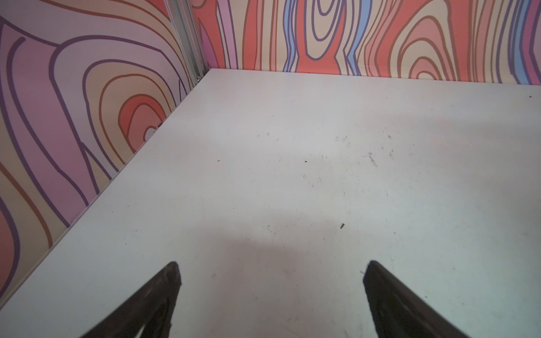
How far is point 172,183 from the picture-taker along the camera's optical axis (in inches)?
8.80

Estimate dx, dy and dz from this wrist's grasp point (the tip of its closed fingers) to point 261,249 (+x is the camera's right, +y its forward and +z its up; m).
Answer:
(-0.009, 0.077, -0.020)

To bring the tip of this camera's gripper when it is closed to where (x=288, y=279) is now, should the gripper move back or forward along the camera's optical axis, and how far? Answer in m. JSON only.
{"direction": "forward", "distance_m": 0.061}

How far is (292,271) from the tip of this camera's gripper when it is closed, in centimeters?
7.4

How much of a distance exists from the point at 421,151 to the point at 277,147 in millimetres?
181

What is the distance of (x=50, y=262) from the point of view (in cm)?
17.4

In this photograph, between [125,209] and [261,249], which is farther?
[125,209]

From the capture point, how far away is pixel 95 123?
26.4 centimetres

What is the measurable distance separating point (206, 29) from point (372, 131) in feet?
1.261

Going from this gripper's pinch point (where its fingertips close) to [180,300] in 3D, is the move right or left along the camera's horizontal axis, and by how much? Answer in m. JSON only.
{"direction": "left", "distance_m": 0.073}

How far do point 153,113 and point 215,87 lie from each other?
5.00 inches

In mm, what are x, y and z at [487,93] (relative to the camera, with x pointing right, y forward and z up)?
(350, 307, 110)

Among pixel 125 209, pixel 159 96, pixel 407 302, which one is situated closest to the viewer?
pixel 407 302

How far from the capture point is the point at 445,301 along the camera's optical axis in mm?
141

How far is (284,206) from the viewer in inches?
7.74

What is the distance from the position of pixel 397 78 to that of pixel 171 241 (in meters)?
0.429

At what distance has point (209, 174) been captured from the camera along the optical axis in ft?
0.750

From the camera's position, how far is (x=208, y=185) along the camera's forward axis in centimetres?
21.9

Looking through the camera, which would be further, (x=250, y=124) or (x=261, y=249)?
(x=250, y=124)

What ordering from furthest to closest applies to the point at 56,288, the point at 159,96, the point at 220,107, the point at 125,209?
the point at 159,96
the point at 220,107
the point at 125,209
the point at 56,288

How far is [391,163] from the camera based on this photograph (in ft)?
0.743

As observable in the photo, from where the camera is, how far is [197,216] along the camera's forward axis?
0.640 feet

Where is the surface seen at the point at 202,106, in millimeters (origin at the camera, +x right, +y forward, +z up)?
(-120, 325, 96)

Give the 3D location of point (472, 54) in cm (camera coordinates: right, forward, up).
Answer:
(35.9, 33.7, 18.7)

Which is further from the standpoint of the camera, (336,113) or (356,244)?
(336,113)

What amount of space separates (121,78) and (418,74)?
0.533 meters

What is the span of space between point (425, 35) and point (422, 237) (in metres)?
0.350
